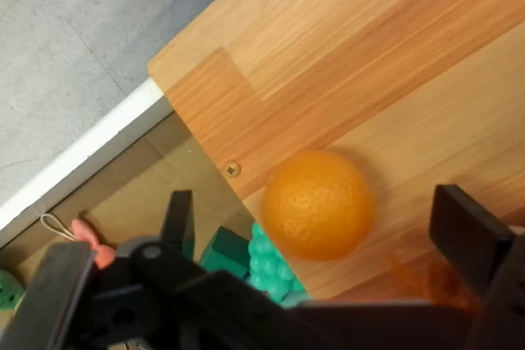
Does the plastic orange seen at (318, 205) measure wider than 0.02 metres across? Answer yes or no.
Yes.
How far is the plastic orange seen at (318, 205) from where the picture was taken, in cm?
Close to 15 centimetres.
